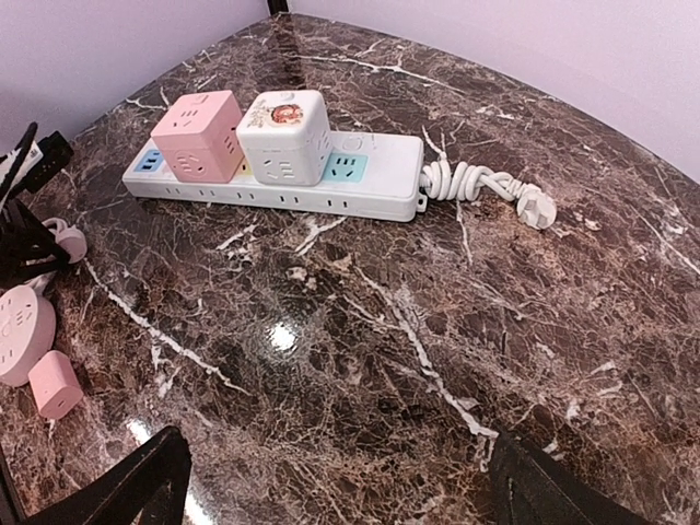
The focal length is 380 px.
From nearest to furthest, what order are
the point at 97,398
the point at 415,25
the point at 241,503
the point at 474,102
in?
the point at 241,503 < the point at 97,398 < the point at 474,102 < the point at 415,25

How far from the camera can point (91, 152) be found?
44.3cm

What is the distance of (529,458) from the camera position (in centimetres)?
7.3

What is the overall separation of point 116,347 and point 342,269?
0.660 feet

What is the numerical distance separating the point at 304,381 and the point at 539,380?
159 millimetres

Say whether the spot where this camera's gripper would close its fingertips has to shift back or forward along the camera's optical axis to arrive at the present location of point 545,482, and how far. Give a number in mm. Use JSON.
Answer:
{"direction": "back", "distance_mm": 30}

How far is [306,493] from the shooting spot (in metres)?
0.201

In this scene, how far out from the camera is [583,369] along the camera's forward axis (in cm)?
21.6

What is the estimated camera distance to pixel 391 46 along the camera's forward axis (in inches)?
18.78

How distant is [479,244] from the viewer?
0.282 metres

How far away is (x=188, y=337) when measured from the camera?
269 mm

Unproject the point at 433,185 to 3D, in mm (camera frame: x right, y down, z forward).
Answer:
(75, -63, 290)

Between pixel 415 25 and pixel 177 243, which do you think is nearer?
pixel 177 243

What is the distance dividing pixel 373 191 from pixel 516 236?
0.402ft

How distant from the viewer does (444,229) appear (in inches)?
11.56

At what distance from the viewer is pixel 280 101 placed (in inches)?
10.47

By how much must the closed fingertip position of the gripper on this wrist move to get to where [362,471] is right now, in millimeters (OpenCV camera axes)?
(14, 75, 112)

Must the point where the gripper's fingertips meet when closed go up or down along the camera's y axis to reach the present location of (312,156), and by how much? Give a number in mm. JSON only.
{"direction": "up", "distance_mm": 131}

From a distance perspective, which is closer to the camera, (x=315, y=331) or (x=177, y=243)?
(x=315, y=331)

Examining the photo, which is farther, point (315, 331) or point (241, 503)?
point (315, 331)

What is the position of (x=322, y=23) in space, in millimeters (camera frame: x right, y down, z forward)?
(-31, -414, 556)

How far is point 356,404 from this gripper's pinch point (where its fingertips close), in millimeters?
141

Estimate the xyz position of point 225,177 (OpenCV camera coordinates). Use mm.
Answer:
(-98, -73, 306)

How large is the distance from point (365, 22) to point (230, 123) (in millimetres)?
409

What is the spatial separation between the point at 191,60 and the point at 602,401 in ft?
2.341

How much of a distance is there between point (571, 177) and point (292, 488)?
35.2cm

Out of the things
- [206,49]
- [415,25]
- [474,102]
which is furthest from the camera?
[206,49]
